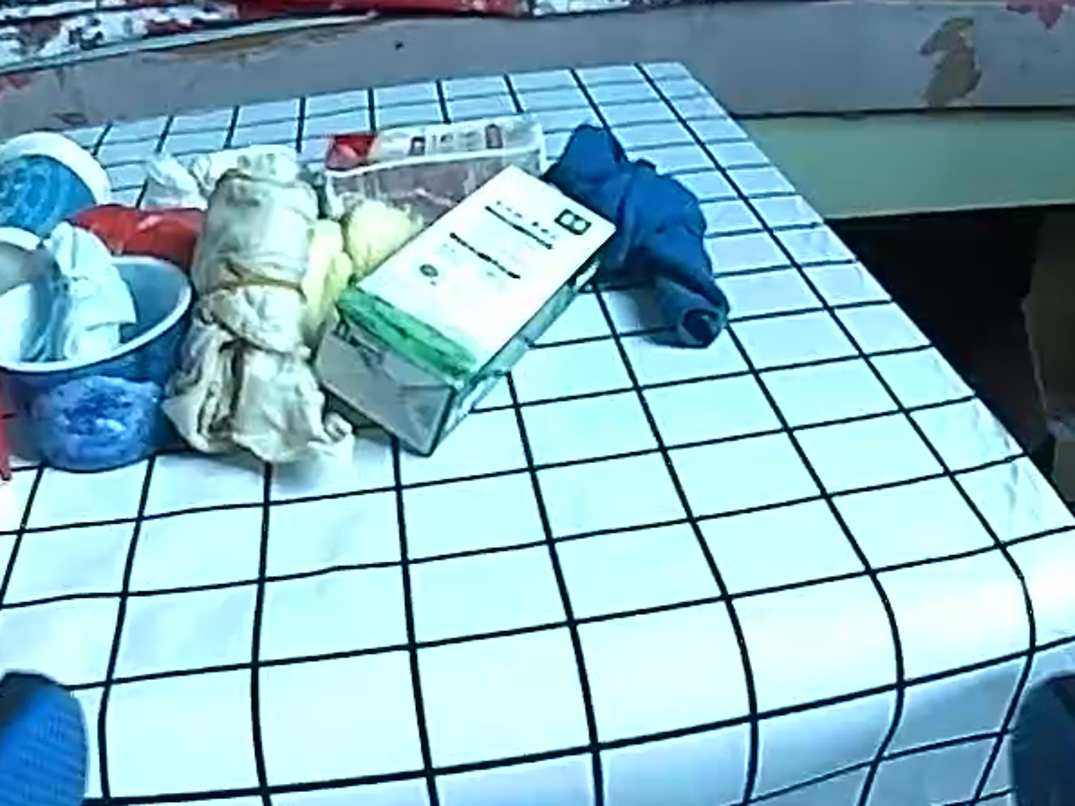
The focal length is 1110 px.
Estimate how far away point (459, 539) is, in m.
0.343
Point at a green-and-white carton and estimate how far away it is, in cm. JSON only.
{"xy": [472, 304], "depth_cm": 38.5}
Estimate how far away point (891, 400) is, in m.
0.391
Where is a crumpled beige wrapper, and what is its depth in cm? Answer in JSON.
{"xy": [255, 331], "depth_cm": 36.9}
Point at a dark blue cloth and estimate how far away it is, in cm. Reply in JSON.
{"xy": [653, 241], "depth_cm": 45.3}
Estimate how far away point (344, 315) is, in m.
0.365
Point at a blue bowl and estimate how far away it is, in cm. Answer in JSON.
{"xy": [93, 340], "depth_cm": 37.4}
